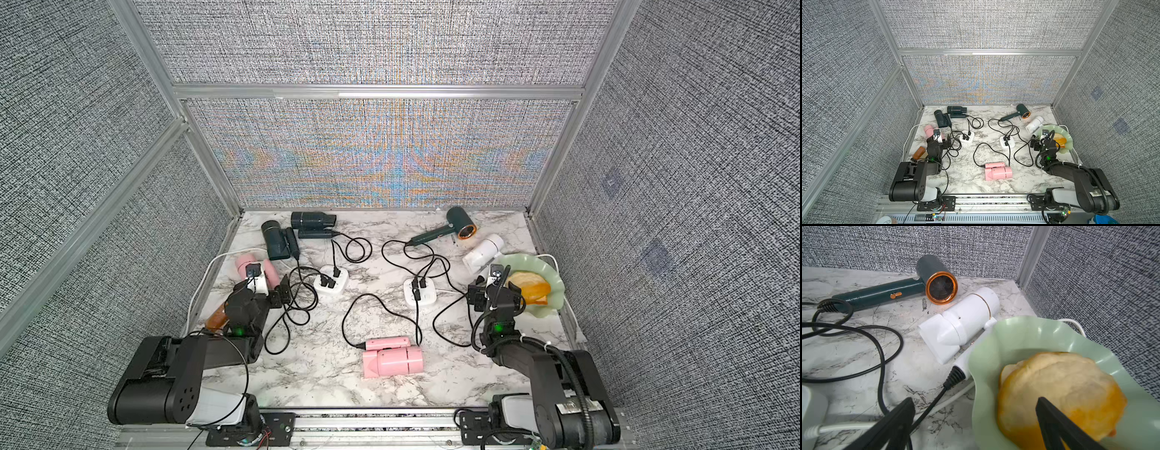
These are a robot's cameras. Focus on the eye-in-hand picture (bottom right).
**Question:** quick check: the green plate at <1015, 334> left or right of the tool tip
**Answer:** right

**Question:** Tool tip moves 30 cm along its heading. Still short of the green plate at <1015, 334> afterwards? True or false?
**Answer:** false

